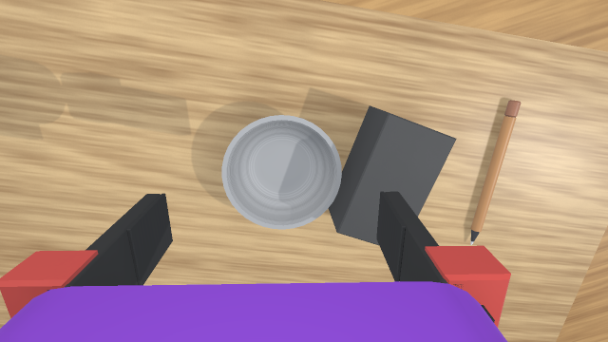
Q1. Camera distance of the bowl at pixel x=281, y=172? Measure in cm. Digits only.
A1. 22.9

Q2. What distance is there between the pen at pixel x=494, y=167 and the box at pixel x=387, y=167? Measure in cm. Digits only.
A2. 9.9

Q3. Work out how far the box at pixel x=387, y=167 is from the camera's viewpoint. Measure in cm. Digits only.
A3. 19.2

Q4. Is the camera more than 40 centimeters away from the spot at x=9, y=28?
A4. no

